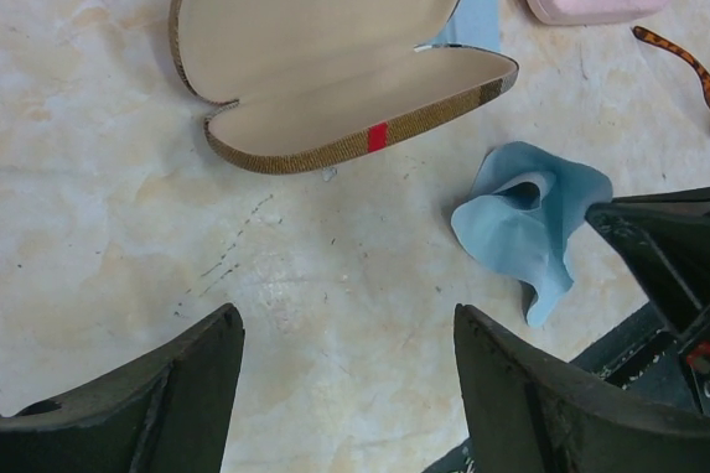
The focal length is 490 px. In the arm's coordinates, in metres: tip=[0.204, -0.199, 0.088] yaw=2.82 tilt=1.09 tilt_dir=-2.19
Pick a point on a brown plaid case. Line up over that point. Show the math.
Brown plaid case: at (316, 58)
Going straight down, the gripper lands at: (265, 320)
Offset right in the image ≈ 0.020 m
Offset up in the image ≈ 0.127 m
Image right, in the arm's axes = (cos(yaw), sin(yaw)) = (cos(2.82), sin(2.82)) = (-0.949, 0.316)
Image up, in the arm's axes = (-sin(yaw), cos(yaw)) = (-0.316, -0.949)
Move = offset right × image right + offset up × image up = 0.020 × (-0.949, 0.316) + 0.127 × (-0.316, -0.949) = (-0.059, -0.114) m
New position = tip + move = (0.204, -0.199) + (-0.059, -0.114) = (0.145, -0.313) m
Distance to move = √((-0.059)² + (-0.114)²) = 0.128 m
Lined up already (within 0.02 m)? 0.128 ≥ 0.02, so no
